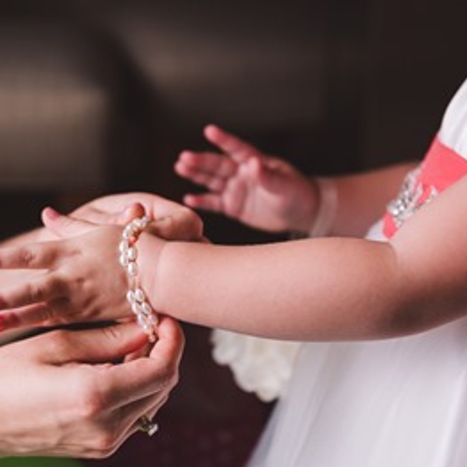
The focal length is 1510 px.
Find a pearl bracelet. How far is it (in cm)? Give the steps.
Position in the image: (134, 278)
Edge pixels: (129, 223), (150, 341)
Apparent size = √((150 − 129)² + (341 − 223)²) = 120 px
Actual size ≈ 5.2 cm
Distance from the camera = focal length × actual size / apparent size = 1510 × 5.2 / 120 = 65.4 cm
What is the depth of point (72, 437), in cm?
65.1
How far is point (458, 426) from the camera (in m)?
0.673
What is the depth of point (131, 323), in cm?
67.3
